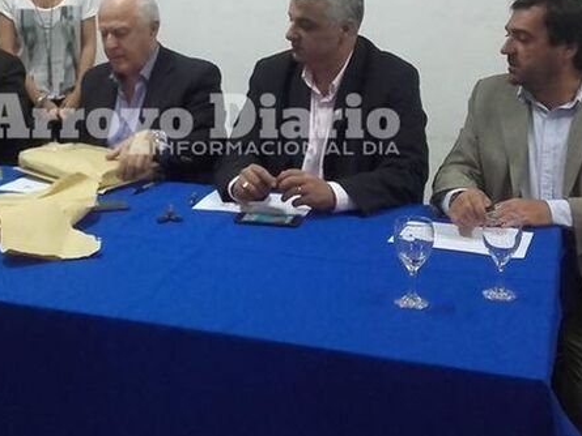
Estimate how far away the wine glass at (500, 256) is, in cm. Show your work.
Edges: (502, 226), (495, 301)
True size ≈ 13.2 cm
Size in the image = √((502 - 495)² + (301 - 226)²) = 75 px
Focal length ≈ 870 px
Distance from the camera = focal length · true size / size in the image = 870 · 13.2 / 75 = 153.1 cm
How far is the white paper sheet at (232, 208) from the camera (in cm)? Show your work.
Edges: (195, 203), (309, 209)
True size ≈ 26.5 cm
Size in the image = √((309 - 195)² + (209 - 203)²) = 114 px
Distance from the camera = focal length · true size / size in the image = 870 · 26.5 / 114 = 202.2 cm
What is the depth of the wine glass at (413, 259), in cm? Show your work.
Edges: (413, 217), (413, 309)
True size ≈ 15.7 cm
Size in the image = 309 - 217 = 92 px
Distance from the camera = focal length · true size / size in the image = 870 · 15.7 / 92 = 148.5 cm
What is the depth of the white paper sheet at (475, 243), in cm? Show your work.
Edges: (434, 235), (530, 245)
True size ≈ 19.5 cm
Size in the image = √((530 - 434)² + (245 - 235)²) = 97 px
Distance from the camera = focal length · true size / size in the image = 870 · 19.5 / 97 = 174.9 cm
